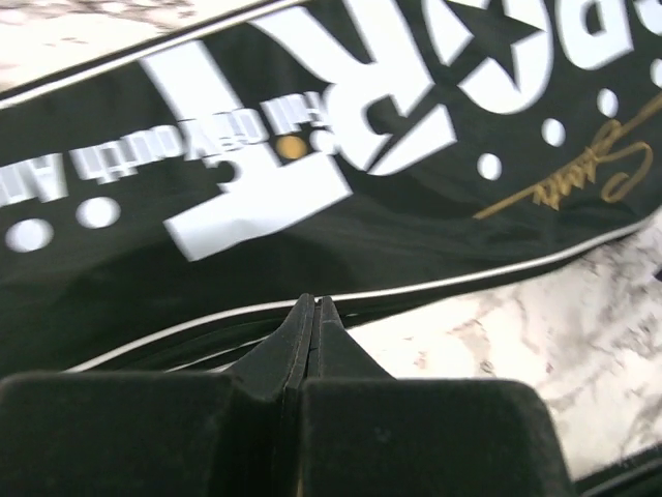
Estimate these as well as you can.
1. Give me the range from the camera to the spot at (267,37).
about 20.3 cm
2. What is the direct line distance between the spot at (161,204) and the spot at (323,149)?
about 8.4 cm
3. What's the z-distance of the spot at (73,112) from the camera?
about 18.8 cm
4. how far apart the spot at (73,112) and the spot at (267,37)
about 9.9 cm
5. Find the distance between the spot at (161,204) and the camera.
about 19.8 cm
6. Find the distance between the spot at (323,149) and the camera.
about 19.9 cm
7. how far the spot at (190,325) from the spot at (51,140)
about 10.8 cm
